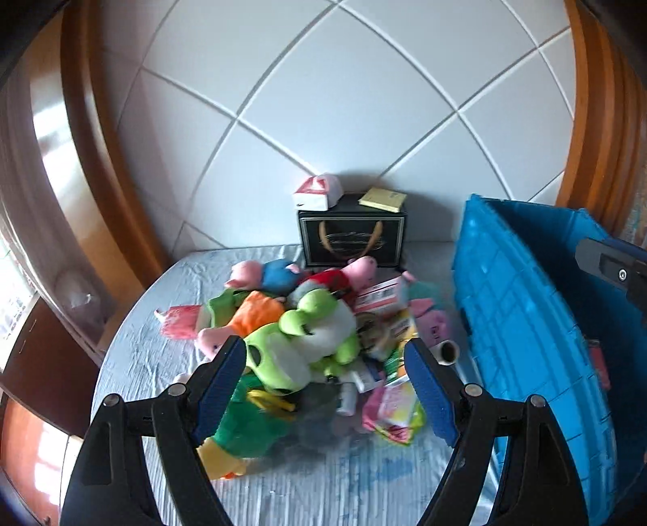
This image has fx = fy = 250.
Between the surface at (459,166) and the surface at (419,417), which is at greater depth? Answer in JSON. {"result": "surface at (459,166)"}
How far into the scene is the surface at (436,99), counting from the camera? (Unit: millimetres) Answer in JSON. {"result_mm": 462}
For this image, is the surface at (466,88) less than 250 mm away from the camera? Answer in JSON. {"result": false}
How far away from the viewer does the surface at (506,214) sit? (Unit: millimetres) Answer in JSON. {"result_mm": 385}
